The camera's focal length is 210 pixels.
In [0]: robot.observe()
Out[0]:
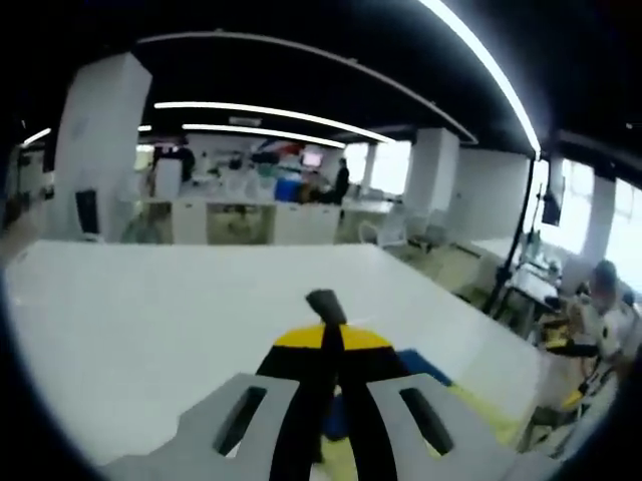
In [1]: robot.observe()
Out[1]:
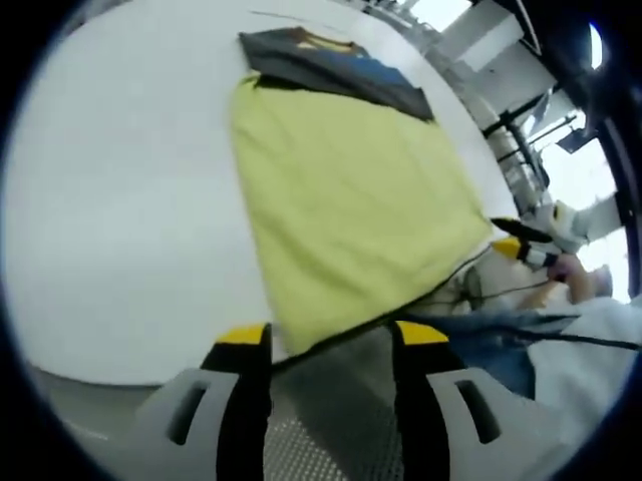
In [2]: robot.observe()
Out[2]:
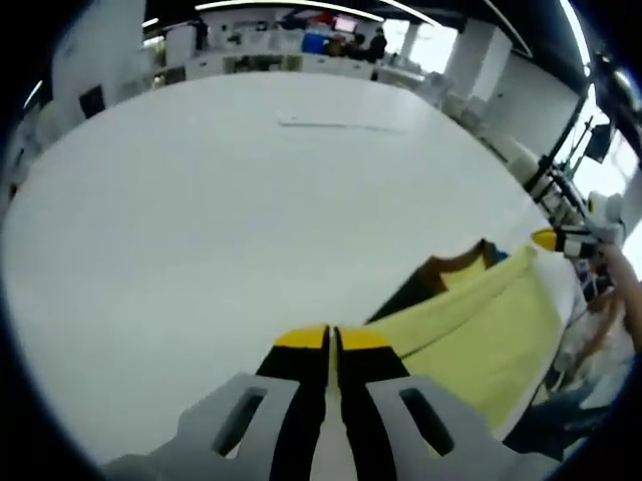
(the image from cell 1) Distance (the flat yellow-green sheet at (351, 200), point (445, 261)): 0.4 feet
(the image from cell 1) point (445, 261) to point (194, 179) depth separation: 0.3 feet
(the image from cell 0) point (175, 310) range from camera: 1.5 feet
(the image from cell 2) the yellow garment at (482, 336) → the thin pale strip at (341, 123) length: 1.4 feet
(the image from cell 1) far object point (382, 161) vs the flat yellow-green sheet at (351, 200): Point (382, 161)
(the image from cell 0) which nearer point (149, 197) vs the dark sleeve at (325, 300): The dark sleeve at (325, 300)
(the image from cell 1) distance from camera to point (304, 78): 0.7 feet
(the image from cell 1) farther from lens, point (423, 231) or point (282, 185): Point (423, 231)
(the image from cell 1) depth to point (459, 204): 0.9 feet
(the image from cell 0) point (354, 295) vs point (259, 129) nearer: Point (354, 295)
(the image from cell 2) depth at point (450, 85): 5.5 feet
